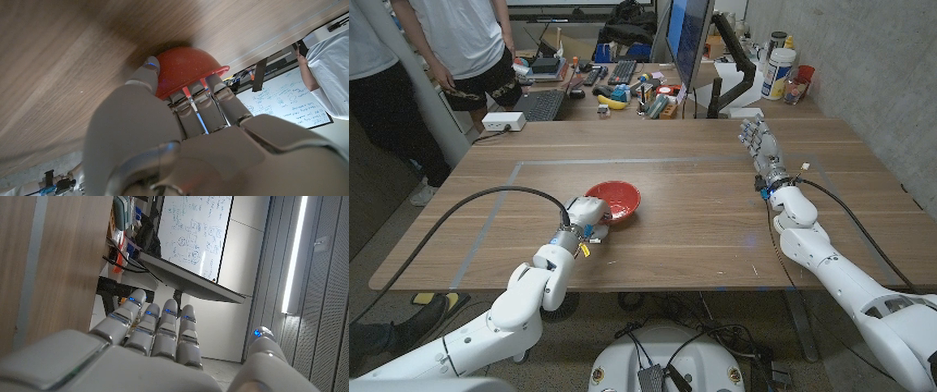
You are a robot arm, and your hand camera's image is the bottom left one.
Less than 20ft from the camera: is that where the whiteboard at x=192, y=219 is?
yes

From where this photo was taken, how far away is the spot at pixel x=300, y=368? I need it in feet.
Roughly 4.7ft.

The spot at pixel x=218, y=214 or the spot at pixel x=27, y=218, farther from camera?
The spot at pixel x=218, y=214 is the farther one.

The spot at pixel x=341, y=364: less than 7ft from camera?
yes

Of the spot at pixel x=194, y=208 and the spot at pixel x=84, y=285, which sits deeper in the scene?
I think the spot at pixel x=194, y=208.

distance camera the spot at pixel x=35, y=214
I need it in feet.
Somewhere near 0.7ft.

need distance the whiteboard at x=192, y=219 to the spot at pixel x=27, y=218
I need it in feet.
It's about 6.7ft.

